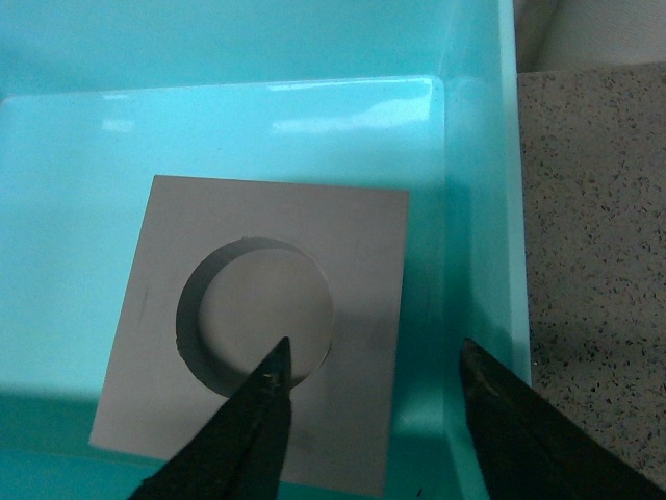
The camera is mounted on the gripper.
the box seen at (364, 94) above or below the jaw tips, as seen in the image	above
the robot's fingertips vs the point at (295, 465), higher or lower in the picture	higher
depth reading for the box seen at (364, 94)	0.235 m
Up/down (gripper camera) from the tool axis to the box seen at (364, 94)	up
